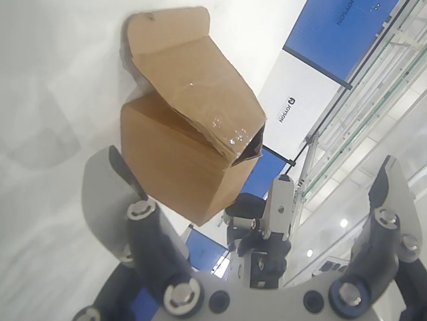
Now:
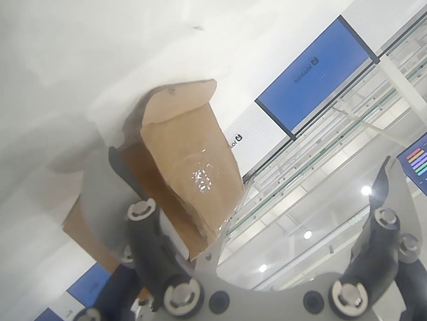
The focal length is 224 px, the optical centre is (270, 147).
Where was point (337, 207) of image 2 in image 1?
[414, 152]
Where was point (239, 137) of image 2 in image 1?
[292, 100]
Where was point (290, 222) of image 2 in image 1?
[364, 176]
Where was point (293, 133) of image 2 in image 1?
[347, 82]
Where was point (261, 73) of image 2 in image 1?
[275, 7]
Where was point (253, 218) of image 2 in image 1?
[325, 177]
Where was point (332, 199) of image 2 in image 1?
[406, 144]
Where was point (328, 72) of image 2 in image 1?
[375, 1]
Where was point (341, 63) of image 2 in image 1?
out of view
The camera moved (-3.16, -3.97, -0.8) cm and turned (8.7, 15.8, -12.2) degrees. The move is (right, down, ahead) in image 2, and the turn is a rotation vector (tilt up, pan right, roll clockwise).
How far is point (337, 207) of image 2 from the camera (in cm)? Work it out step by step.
In image 1: (414, 152)
Lens distortion: small
Without the rotation = (414, 152) rotated by (-8.7, -15.8, 12.2) degrees = (334, 205)
Shift in x = 334 - 337 = -3 px, too small to triangulate
Estimated depth ≈ 460.9 cm
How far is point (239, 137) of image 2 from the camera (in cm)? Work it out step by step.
In image 1: (292, 100)
Lens distortion: small
Without the rotation = (292, 100) rotated by (-8.7, -15.8, 12.2) degrees = (236, 133)
Shift in y = 133 - 137 = -4 px, too small to triangulate
Estimated depth ≈ 321.5 cm
